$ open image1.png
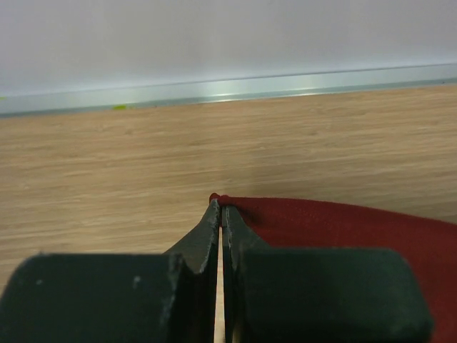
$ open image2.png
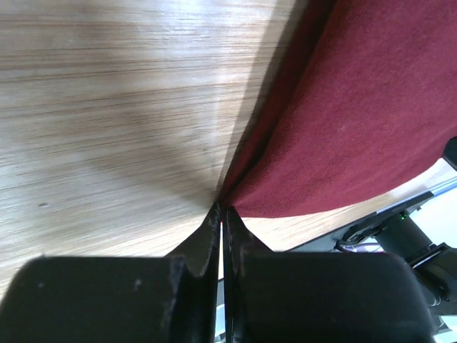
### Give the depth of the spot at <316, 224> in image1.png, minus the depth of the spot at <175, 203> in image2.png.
0.206 m

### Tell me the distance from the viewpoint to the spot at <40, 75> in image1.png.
0.316 m

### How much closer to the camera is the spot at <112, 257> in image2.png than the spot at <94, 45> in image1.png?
0.244 m

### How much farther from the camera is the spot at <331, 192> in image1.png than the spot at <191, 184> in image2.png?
0.225 m

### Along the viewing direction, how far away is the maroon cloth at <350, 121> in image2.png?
0.130 m

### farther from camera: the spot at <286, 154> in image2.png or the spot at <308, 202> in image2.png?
The spot at <308, 202> in image2.png

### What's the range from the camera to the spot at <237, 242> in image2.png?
0.091 m

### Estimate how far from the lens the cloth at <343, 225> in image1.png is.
0.338 m

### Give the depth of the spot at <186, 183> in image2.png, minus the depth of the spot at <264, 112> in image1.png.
-0.241 m

